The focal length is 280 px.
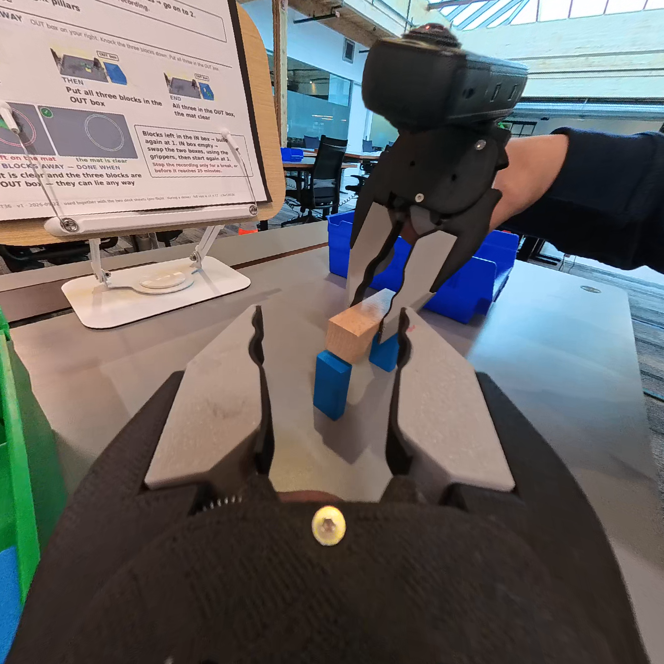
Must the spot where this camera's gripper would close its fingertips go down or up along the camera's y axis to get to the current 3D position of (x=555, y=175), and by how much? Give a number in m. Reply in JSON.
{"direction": "up", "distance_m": 0.104}

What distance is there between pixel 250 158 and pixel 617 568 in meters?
0.450

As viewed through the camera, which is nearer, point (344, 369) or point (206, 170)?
point (344, 369)

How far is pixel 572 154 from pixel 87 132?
41.0 centimetres

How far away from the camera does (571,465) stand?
24.0 centimetres

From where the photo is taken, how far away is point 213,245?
60.9 centimetres

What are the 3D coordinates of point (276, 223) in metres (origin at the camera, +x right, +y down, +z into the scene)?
(-0.726, -1.413, 3.643)

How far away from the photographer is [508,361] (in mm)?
357

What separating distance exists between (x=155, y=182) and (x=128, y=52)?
0.367 ft

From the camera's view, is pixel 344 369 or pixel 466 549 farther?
pixel 344 369

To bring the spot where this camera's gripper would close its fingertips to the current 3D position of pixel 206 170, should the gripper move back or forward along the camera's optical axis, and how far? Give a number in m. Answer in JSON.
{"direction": "forward", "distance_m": 0.181}

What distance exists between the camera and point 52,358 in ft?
0.939

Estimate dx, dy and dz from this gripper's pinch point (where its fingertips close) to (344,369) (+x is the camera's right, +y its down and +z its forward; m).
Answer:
(0.011, 0.045, 0.072)

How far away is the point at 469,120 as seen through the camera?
0.435 feet

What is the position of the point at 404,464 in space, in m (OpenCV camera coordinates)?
(0.019, 0.035, 0.073)

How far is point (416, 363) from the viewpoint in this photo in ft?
0.309

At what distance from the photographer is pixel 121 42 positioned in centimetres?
26.1

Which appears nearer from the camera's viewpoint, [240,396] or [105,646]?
[105,646]

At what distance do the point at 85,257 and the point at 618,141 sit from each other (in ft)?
7.780

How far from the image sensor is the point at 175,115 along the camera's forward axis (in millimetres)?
302

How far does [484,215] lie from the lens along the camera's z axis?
0.177 metres

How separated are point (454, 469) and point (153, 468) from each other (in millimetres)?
68

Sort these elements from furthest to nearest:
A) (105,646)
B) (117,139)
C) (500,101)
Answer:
(117,139)
(500,101)
(105,646)

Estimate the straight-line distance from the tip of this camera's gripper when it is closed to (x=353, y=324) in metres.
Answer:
0.068

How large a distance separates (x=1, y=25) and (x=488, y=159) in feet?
1.222

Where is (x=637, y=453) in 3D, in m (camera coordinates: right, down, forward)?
(0.281, 0.112, 0.257)

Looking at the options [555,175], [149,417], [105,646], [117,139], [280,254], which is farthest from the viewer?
[280,254]
